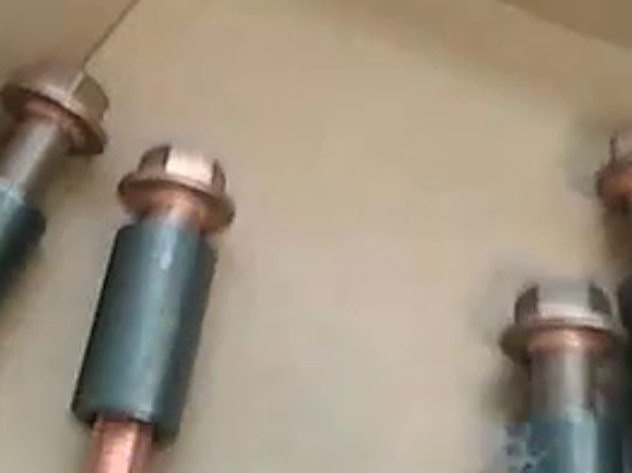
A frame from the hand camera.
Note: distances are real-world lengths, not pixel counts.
the spot at (279,224) distance from the spot at (582,459)	71 mm.
the spot at (325,66) distance from the spot at (397,284)	51 mm.
the spot at (419,238) distance from the spot at (503,58)	44 mm.
the spot at (419,238) z-depth	199 mm.
the spot at (503,58) distance to camera	218 mm.
the spot at (279,224) depth (from camera)	202 mm.
the spot at (397,284) depth	195 mm.
measured depth of the spot at (395,128)	211 mm.
